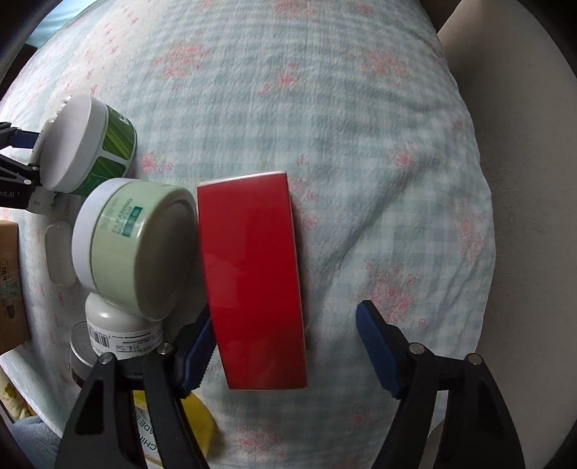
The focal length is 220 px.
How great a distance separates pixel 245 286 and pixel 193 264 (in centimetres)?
5.9

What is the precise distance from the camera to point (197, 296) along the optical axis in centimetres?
13.1

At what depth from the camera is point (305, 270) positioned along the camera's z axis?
0.410 ft

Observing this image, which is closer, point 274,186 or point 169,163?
point 274,186

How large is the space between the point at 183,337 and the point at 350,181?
0.121 metres

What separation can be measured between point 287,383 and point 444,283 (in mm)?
132

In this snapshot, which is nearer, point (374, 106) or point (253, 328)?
point (253, 328)

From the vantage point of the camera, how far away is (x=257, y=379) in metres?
0.090

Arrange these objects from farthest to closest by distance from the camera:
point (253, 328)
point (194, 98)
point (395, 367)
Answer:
point (194, 98) > point (253, 328) > point (395, 367)

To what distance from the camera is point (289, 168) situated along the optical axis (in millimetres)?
125

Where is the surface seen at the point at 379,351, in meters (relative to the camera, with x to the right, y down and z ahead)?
(0.040, 0.046, 0.084)

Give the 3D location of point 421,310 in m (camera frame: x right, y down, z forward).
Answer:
(0.096, 0.046, 0.135)

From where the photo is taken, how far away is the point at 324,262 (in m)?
0.126

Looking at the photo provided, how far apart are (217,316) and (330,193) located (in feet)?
0.295

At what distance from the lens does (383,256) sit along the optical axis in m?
0.129

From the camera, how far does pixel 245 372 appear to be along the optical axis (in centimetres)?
8.9

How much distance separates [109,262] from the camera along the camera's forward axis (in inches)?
2.63

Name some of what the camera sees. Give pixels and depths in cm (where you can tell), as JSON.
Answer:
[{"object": "dark jar", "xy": [81, 353]}, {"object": "pale green jar", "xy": [137, 249], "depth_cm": 6.8}, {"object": "red box", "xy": [254, 277], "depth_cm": 8.7}, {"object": "small white bottle", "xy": [119, 332], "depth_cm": 8.8}, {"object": "pale wall", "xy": [523, 216]}]
